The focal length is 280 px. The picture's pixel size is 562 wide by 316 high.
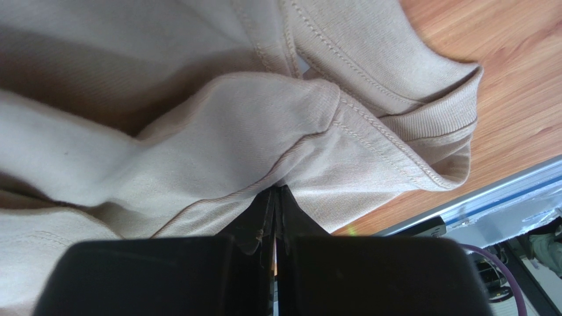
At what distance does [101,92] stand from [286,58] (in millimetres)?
59

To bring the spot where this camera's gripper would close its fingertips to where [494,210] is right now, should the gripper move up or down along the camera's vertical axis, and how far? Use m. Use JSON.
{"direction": "down", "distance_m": 0.052}

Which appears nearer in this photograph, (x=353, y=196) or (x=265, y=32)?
(x=265, y=32)

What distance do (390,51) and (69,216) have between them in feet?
0.467

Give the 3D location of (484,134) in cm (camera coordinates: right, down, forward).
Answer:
(13.0, -1.5, 17.6)

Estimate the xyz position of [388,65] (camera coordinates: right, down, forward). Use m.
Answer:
(0.041, -0.034, 0.105)

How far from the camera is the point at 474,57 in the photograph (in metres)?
0.114

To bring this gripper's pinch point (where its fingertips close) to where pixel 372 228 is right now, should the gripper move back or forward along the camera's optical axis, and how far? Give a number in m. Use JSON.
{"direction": "forward", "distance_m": 0.136}

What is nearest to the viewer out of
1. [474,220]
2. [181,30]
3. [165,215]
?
[181,30]

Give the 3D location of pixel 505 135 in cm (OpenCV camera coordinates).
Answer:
(15.2, -1.5, 18.7)

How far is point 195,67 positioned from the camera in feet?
0.291

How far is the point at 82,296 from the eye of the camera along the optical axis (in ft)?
0.099

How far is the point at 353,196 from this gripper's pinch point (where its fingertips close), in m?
0.049

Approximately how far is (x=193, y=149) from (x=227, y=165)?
17 mm

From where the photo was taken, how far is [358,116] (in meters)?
0.113

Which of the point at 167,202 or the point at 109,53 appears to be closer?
the point at 109,53

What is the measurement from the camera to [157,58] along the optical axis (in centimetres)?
8.3

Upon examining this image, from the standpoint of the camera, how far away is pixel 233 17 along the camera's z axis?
7.7cm

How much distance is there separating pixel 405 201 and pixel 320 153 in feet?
0.502

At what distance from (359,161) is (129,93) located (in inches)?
3.97

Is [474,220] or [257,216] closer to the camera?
[257,216]

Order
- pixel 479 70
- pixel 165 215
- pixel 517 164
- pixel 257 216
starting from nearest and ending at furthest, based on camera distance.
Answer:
1. pixel 257 216
2. pixel 479 70
3. pixel 165 215
4. pixel 517 164

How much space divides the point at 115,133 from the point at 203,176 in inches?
1.56

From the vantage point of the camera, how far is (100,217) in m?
0.130

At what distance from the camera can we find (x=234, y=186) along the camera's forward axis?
0.131 m

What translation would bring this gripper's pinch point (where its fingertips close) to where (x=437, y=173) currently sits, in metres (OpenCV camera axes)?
(0.088, -0.008, 0.003)

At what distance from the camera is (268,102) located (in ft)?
0.326
